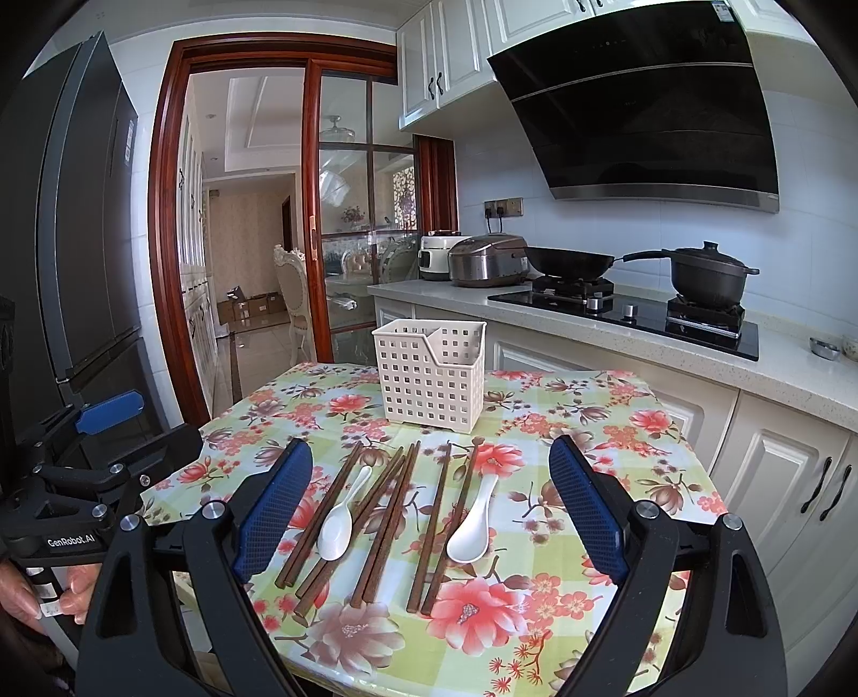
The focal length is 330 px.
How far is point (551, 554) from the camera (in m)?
0.256
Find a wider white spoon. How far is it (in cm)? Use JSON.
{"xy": [335, 533], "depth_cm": 27.2}
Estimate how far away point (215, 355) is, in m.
3.071
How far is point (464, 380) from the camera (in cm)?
44.3
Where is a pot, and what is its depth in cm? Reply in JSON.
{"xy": [707, 276], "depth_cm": 55.8}
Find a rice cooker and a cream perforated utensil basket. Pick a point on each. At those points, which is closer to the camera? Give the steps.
Rice cooker: at (433, 265), depth ≈ 155.4 cm
Cream perforated utensil basket: at (430, 361), depth ≈ 45.1 cm
Comparison: 45.1 < 155.4
Closer to the camera: cream perforated utensil basket
